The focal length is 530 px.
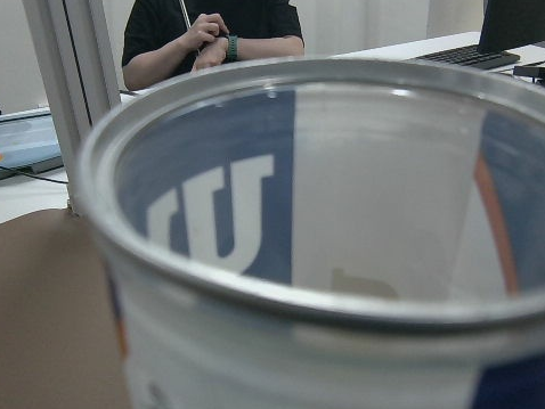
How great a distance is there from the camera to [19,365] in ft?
1.195

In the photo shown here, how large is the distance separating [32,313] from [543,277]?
0.373 m

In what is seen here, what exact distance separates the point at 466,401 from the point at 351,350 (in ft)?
0.081

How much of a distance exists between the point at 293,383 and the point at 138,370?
0.034m

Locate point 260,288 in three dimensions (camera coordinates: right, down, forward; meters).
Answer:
(-0.002, 0.012, 0.078)

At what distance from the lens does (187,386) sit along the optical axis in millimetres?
94

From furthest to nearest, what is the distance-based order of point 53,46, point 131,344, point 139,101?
point 53,46, point 139,101, point 131,344

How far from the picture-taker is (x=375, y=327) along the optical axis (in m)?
0.075

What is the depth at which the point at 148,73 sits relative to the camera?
4.802ft

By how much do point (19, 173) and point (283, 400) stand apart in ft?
2.802

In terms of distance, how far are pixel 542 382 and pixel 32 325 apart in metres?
0.384

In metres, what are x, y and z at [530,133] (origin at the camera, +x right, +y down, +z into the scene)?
(0.073, -0.020, 0.148)

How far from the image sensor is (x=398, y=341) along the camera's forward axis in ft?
0.250

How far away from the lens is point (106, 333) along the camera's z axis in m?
0.386

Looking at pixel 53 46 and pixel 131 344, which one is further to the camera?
pixel 53 46

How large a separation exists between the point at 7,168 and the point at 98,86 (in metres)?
0.432

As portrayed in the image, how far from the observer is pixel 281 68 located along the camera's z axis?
0.960 feet

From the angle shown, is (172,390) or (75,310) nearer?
(172,390)

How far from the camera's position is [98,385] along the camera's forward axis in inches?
13.59

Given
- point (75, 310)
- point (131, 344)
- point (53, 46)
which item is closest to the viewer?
point (131, 344)

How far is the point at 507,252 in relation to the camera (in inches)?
6.34

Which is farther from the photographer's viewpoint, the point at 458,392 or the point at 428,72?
the point at 428,72

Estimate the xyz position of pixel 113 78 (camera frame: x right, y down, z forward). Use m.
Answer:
(-0.143, -0.114, 0.475)
